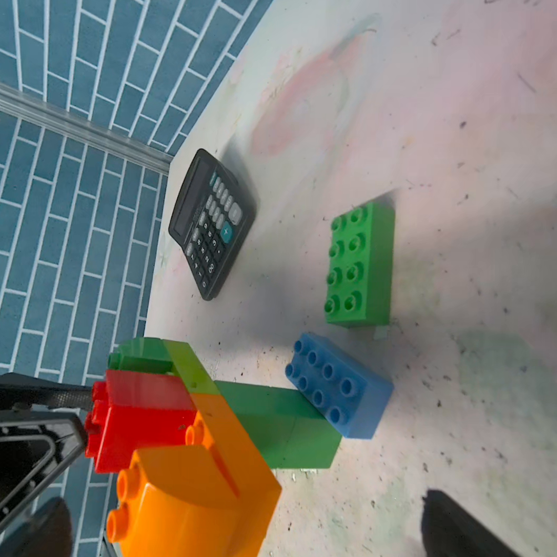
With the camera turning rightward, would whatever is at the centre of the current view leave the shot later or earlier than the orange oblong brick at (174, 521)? later
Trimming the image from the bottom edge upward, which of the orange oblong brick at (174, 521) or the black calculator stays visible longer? the black calculator
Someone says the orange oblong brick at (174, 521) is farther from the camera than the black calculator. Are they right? no
